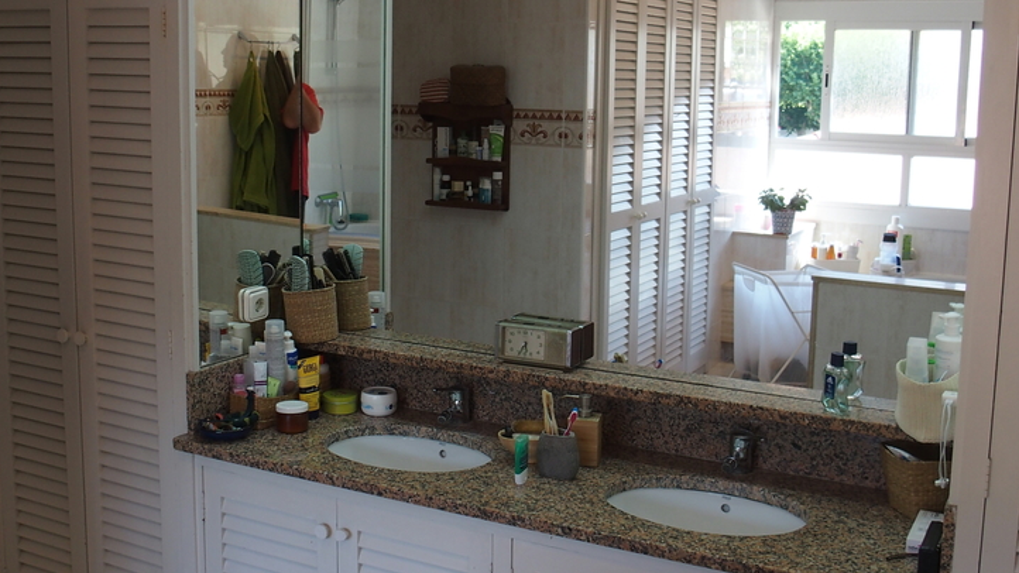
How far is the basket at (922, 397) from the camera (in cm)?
242.2
